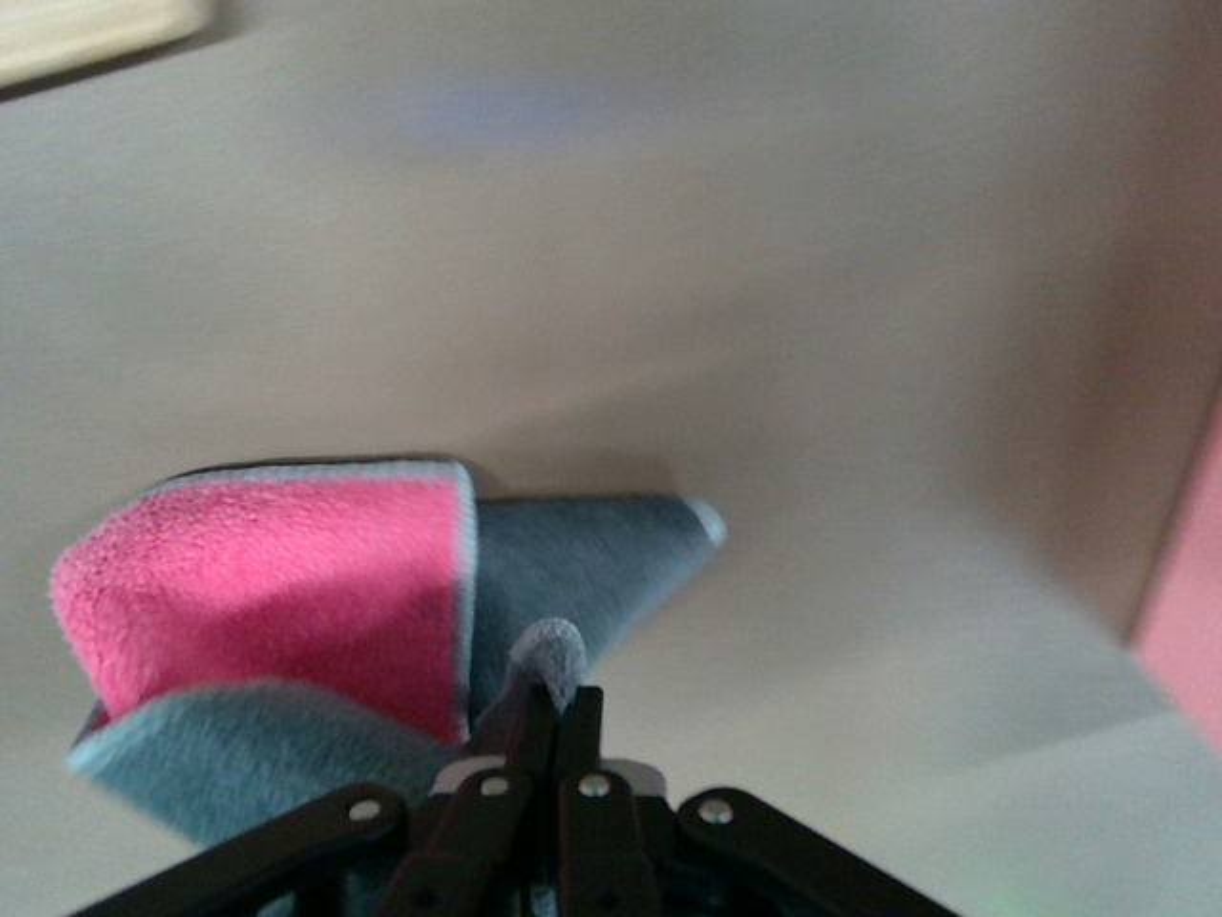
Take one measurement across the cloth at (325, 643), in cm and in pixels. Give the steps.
Physical size ≈ 15.3 cm
Edge pixels: (85, 671), (656, 605)
Size in the image = sqrt((656 - 85)^2 + (671 - 605)^2) = 575 px
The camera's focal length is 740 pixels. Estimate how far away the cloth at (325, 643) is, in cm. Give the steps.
Distance from the camera = focal length * physical size / size in the image = 740 * 15.3 / 575 = 19.7 cm
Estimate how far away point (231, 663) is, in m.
0.192
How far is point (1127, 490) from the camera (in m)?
0.256
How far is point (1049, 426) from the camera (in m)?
0.235
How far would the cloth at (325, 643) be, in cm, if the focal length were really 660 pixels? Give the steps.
Distance from the camera = focal length * physical size / size in the image = 660 * 15.3 / 575 = 17.6 cm
